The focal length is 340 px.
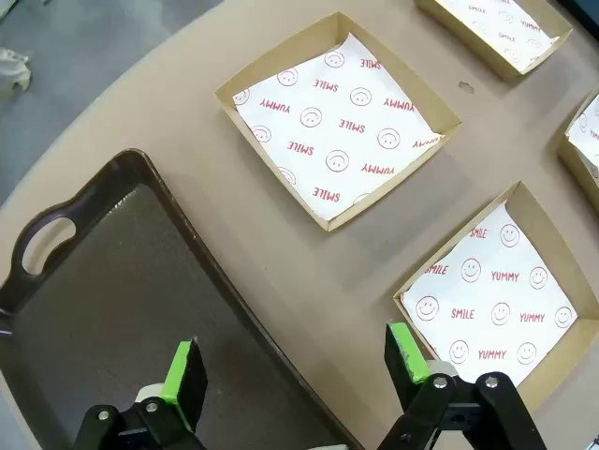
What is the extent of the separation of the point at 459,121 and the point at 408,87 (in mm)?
53

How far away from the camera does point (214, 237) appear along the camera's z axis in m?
0.26

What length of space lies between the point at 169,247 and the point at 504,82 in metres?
0.33

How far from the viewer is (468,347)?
8.74 inches

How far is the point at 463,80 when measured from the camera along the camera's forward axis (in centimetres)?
25.7

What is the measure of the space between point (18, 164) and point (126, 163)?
4.691ft

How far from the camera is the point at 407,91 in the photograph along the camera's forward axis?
25.1 centimetres

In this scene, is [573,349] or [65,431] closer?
[573,349]

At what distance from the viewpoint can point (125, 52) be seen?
113.6cm

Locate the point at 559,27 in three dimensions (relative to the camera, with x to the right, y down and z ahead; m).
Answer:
(0.302, -0.233, 0.255)

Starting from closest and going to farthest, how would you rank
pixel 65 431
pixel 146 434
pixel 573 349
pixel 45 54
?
pixel 146 434 < pixel 573 349 < pixel 65 431 < pixel 45 54

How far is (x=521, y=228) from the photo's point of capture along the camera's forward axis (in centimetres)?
23.0

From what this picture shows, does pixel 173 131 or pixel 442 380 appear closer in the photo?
pixel 442 380

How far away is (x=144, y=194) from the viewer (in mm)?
265

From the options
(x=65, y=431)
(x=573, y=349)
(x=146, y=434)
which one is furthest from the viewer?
(x=65, y=431)

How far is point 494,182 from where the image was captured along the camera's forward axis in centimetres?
24.0

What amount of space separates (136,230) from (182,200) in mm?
48

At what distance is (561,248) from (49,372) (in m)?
0.47

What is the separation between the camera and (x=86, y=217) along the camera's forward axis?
0.27 metres

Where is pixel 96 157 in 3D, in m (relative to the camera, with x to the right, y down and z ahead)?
(-0.196, -0.070, 0.283)

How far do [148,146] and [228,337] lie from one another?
7.05 inches

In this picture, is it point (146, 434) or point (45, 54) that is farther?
point (45, 54)

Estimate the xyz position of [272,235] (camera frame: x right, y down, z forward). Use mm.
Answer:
(-20, 5, 251)
